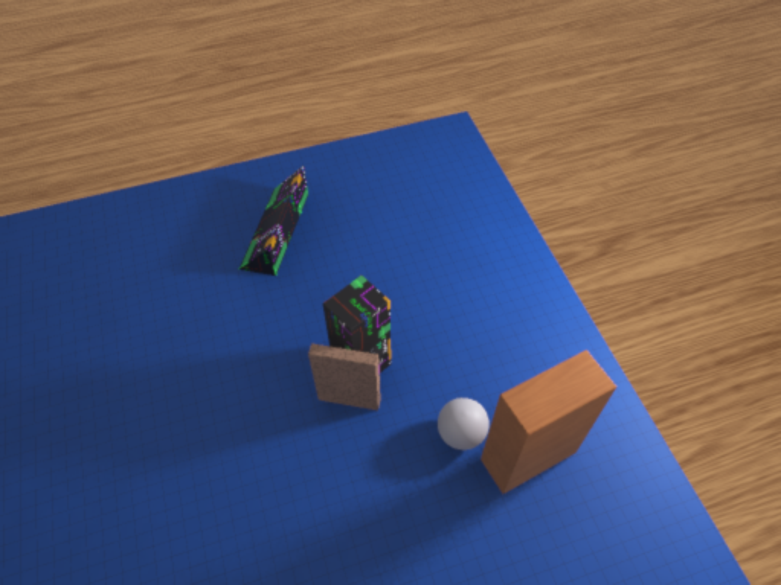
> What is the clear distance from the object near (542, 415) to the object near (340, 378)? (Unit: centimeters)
13 cm
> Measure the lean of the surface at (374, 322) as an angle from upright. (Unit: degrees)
1°
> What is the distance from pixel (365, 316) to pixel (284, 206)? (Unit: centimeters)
28 cm
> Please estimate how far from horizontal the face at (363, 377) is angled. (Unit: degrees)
90°
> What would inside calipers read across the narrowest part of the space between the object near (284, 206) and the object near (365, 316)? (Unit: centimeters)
16 cm
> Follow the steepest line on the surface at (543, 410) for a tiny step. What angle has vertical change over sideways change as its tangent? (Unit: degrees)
0°
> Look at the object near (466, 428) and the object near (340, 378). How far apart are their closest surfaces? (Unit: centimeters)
7 cm
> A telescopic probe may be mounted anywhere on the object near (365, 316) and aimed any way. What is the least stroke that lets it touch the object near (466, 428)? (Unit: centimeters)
9 cm
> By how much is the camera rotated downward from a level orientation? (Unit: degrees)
55°
